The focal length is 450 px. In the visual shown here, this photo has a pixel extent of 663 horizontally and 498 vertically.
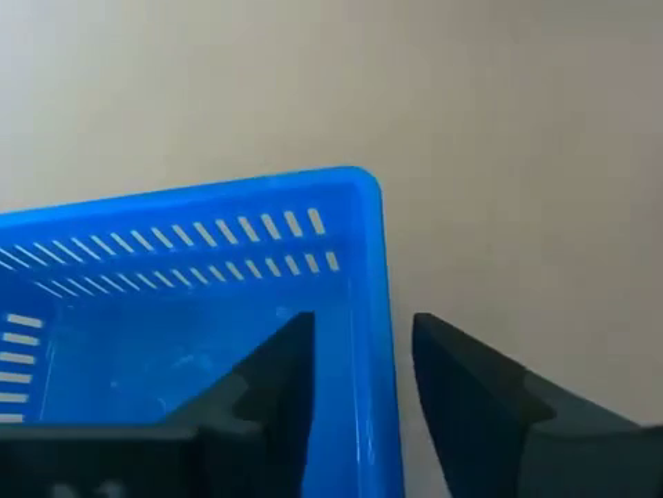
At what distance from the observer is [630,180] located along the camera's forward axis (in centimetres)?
16.3

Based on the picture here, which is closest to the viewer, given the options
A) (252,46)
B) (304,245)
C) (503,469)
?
(503,469)

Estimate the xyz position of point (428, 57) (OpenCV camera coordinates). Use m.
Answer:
(0.042, -0.083, 0.196)

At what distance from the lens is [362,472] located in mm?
140

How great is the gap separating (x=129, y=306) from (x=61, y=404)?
42 mm

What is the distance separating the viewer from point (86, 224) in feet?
0.41

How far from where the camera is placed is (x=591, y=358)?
0.14m

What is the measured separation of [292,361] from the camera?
0.252 ft

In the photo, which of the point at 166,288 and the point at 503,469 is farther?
the point at 166,288

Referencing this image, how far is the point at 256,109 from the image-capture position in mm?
203

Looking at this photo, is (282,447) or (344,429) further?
(344,429)

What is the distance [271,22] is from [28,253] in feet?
0.50

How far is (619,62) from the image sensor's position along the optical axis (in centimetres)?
18.0

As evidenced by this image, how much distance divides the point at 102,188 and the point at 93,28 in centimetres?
10.4

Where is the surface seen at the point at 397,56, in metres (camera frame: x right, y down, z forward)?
(0.029, -0.086, 0.199)

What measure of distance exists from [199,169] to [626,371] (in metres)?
0.18

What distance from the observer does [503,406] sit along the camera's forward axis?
63mm
